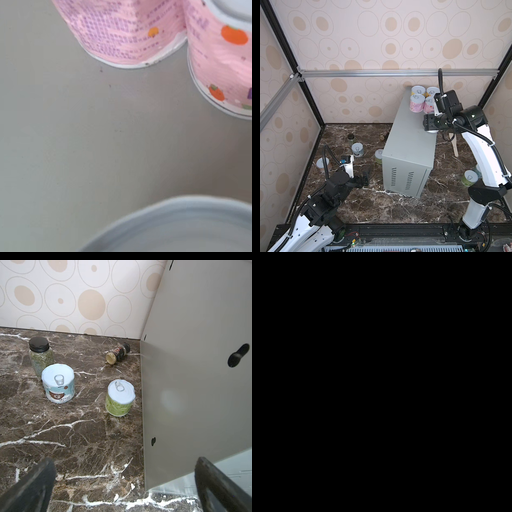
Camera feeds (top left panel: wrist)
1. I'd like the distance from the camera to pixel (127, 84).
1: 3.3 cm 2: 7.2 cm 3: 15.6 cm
3: 15.6 cm
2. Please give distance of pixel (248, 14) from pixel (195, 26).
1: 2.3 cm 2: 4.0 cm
1: 2.3 cm
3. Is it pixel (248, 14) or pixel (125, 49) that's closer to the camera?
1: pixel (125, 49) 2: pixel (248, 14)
2: pixel (248, 14)
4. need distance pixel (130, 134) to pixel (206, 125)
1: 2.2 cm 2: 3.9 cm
2: 3.9 cm
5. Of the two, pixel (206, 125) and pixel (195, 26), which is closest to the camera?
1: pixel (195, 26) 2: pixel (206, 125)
1: pixel (195, 26)
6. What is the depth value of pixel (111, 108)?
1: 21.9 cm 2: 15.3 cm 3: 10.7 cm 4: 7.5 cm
2: 15.3 cm
